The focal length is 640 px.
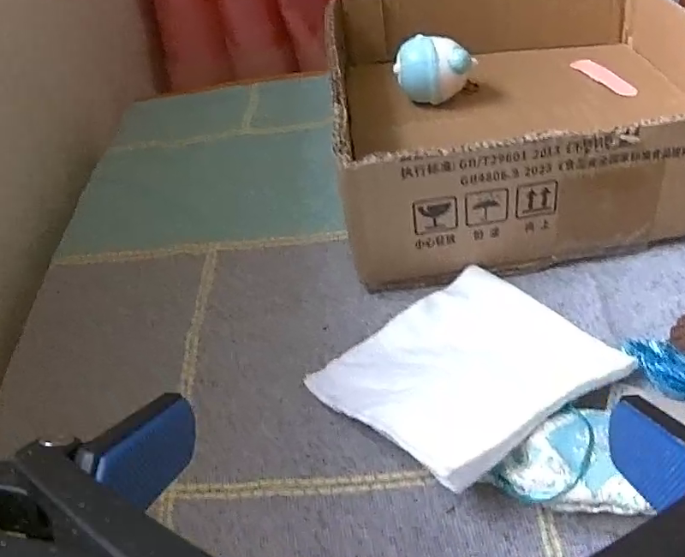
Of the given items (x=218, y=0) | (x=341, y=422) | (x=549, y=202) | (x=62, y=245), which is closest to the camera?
(x=341, y=422)

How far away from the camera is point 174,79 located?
744mm

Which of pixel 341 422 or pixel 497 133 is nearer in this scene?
pixel 341 422

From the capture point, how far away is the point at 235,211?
15.05 inches

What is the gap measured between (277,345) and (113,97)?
389mm

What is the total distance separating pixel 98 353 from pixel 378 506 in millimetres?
165

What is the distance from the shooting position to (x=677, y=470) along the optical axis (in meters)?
0.10

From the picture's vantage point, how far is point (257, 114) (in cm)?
47.0

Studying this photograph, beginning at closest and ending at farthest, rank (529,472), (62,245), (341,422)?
(529,472) → (341,422) → (62,245)

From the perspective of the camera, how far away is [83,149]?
18.98 inches

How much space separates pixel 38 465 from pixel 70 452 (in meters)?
0.01

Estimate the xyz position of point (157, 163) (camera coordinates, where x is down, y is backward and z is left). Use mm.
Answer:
(-80, -437, 133)

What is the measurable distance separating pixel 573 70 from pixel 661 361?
280mm

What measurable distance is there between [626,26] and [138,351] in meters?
0.45

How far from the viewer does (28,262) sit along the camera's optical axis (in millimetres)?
374

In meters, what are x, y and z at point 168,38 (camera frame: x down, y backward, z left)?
(-0.285, -0.715, 0.215)

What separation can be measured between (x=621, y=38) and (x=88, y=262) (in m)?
0.45

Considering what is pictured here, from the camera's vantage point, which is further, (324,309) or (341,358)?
(324,309)

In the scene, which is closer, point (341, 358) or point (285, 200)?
point (341, 358)

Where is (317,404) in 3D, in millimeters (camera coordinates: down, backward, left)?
(54, -272, 11)

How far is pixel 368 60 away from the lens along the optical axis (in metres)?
0.48

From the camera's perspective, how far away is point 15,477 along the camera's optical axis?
0.09 metres

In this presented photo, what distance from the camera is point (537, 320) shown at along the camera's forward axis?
278 mm
